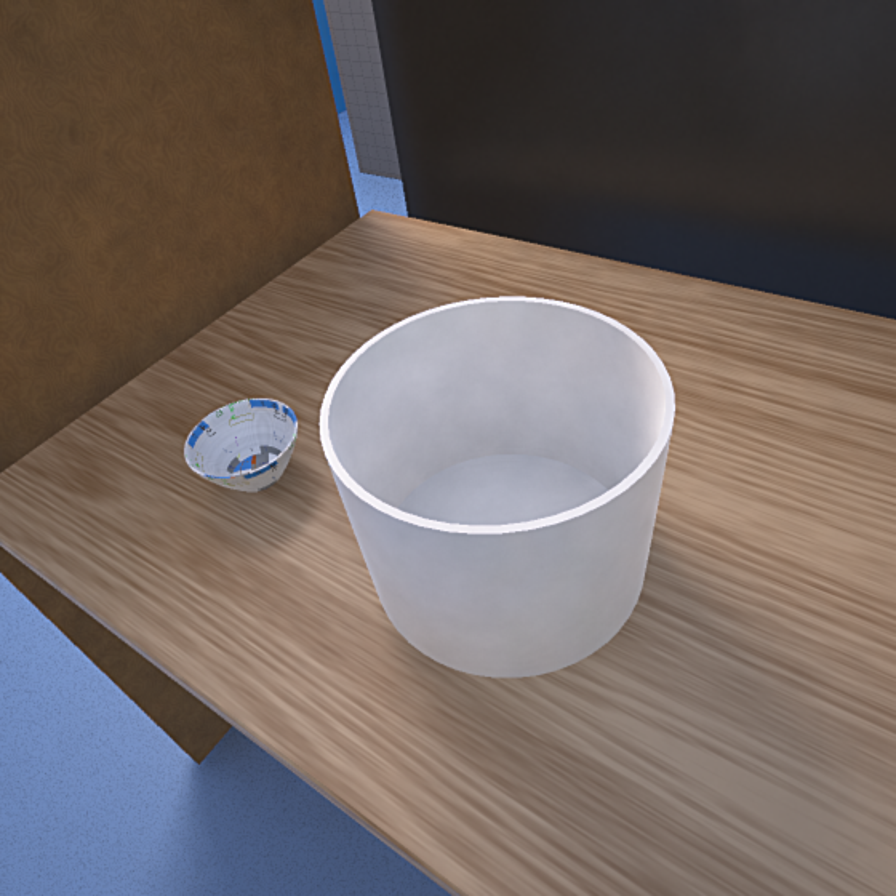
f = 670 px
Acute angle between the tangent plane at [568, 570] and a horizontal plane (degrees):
89
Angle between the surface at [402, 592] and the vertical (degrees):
1
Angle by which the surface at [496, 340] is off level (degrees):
89
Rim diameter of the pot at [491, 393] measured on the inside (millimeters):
199
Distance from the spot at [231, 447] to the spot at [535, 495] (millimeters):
278
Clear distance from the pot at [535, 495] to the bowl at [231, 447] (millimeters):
88
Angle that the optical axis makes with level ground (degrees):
45
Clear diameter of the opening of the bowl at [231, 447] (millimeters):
94
